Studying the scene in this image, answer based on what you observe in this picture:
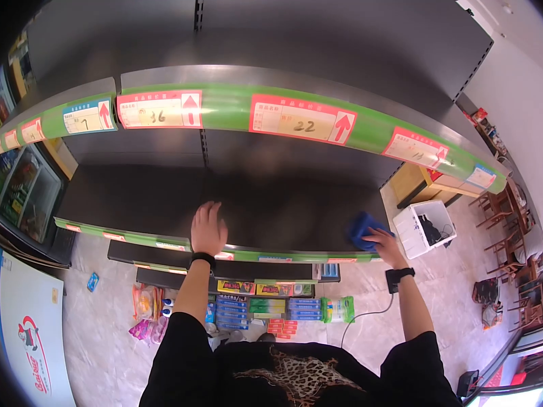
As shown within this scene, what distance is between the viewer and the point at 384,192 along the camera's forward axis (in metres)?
1.805

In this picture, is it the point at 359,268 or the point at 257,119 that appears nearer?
the point at 257,119

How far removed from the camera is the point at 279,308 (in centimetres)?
122.8

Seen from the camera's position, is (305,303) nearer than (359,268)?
Yes

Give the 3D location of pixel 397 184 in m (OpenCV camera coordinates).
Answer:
(1.259, -0.198, 1.809)

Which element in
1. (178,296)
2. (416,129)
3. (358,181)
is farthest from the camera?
(358,181)

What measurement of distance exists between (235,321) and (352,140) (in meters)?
1.298

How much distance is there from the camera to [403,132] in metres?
0.167

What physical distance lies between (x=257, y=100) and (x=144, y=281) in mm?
1419

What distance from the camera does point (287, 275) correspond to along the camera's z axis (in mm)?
895

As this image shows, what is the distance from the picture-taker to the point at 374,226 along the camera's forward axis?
572 mm

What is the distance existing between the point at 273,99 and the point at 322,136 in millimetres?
56

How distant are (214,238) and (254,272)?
0.463 metres

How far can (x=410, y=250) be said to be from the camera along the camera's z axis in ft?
4.883

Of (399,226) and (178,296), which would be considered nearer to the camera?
(178,296)

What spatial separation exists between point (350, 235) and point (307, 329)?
987 mm

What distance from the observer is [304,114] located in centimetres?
16.2

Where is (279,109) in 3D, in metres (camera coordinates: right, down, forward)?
(0.005, -0.077, 0.158)

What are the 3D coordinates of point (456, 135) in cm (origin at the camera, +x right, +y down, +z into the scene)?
(21.1, -8.2, 16.0)

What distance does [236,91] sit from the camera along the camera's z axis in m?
0.150

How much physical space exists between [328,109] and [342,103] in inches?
0.55

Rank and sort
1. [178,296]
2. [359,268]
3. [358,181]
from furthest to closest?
1. [359,268]
2. [358,181]
3. [178,296]

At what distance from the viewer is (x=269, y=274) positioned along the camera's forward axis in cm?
88.6
